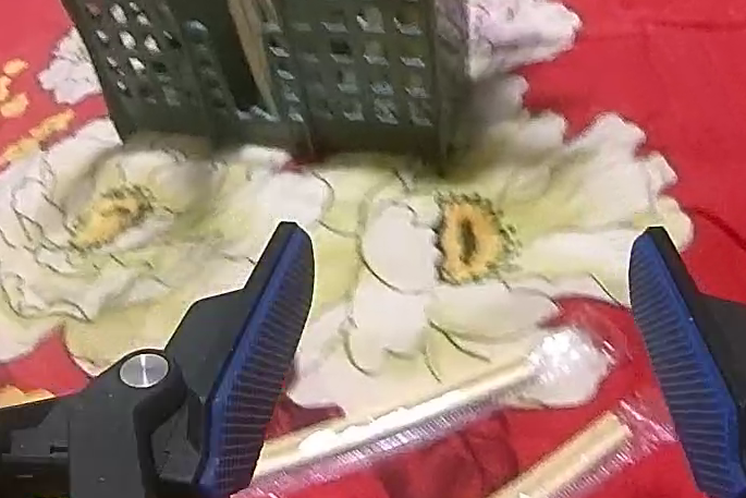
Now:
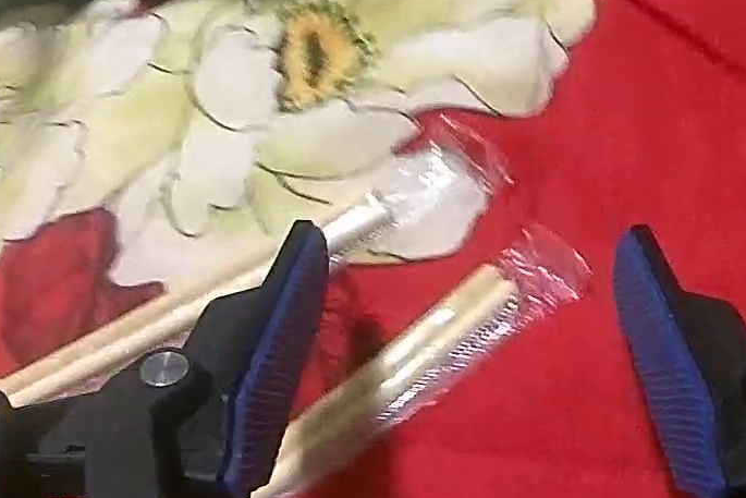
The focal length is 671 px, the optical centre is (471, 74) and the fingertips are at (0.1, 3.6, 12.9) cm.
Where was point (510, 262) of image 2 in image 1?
[624, 413]
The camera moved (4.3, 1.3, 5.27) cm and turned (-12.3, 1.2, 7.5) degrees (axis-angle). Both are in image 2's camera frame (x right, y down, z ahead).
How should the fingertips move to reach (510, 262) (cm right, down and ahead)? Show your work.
Match in image 1: (624, 413)
Lens distortion: too large to triangulate
Depth by eye ≈ 13.8 cm
Right of the camera = (x − centre x) × depth / focal length = (510 − 471) × 13.8 / 671 = 0.8 cm
Down from the camera = (y − centre y) × depth / focal length = (262 − 74) × 13.8 / 671 = 3.9 cm
Offset = (right, down, depth) − fingertips = (0.8, 3.9, 13.8) − (0.1, 3.6, 12.9) = (0.7, 0.3, 0.9) cm
Between the fingers? maybe
